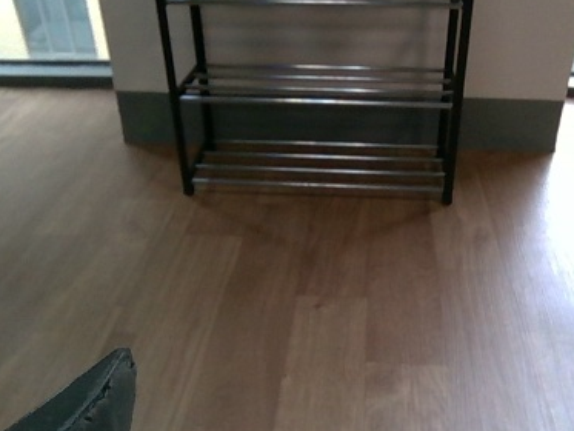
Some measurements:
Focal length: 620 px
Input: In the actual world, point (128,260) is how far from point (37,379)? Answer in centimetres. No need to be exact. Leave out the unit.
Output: 26
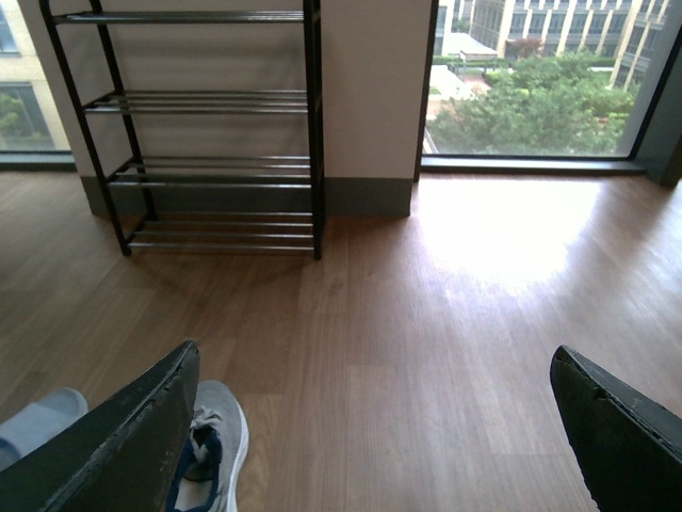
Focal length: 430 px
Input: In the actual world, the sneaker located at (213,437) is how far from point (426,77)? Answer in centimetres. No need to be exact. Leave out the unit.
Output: 99
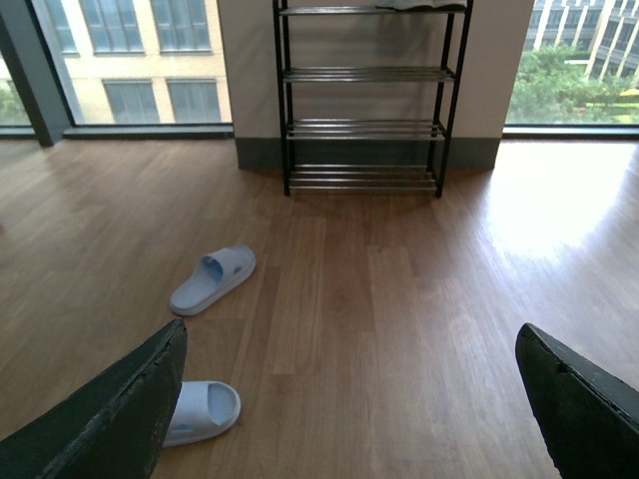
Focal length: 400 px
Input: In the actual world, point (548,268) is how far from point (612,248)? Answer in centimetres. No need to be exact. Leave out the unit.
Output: 22
